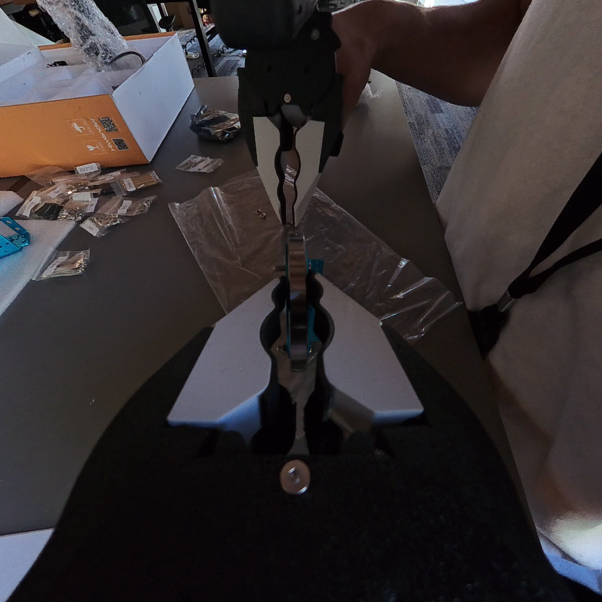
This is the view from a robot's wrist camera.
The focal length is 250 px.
1. In terms of distance from the camera, does the spot at [171, 162] exceed the spot at [256, 36]?
A. No B. Yes
B
2. Say which is nearer to the lens: the spot at [189, 405] or the spot at [486, 352].
A. the spot at [189, 405] B. the spot at [486, 352]
A
3. am i right that the spot at [596, 486] is further from camera than the spot at [404, 98]
A. Yes B. No
B
4. What's the length of the vector from the spot at [596, 486] to the spot at [404, 98]?
A. 214.5 inches B. 114.9 inches
B
5. Could you work out the distance between the spot at [189, 405] and the spot at [171, 162]?
A. 8.1 inches B. 17.2 inches
B
6. How far away does the spot at [222, 353] sit from the point where this was shot?
A. 3.3 inches B. 1.9 inches C. 0.6 inches D. 1.1 inches
A
